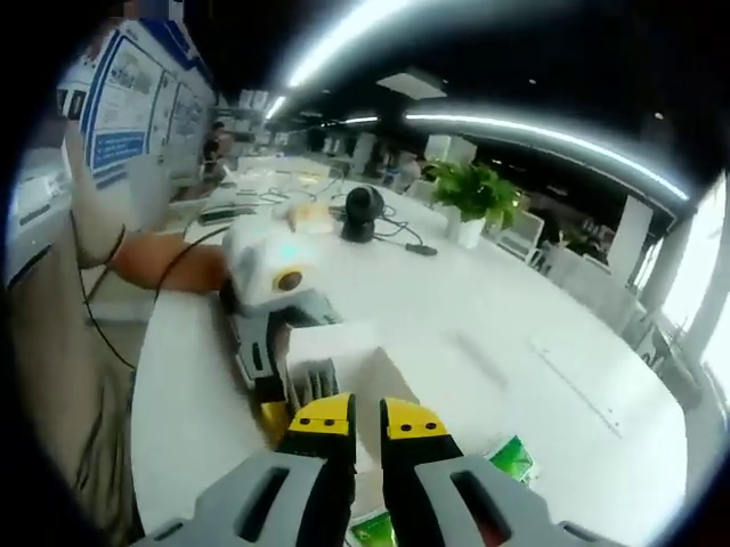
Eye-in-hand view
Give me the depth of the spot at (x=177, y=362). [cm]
17.5 cm
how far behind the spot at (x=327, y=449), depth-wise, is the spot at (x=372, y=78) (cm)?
281.9 cm
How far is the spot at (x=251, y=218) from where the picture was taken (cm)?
18.7 cm
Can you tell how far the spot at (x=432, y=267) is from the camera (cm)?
57.6 cm
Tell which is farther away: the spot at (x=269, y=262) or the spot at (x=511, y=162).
the spot at (x=511, y=162)
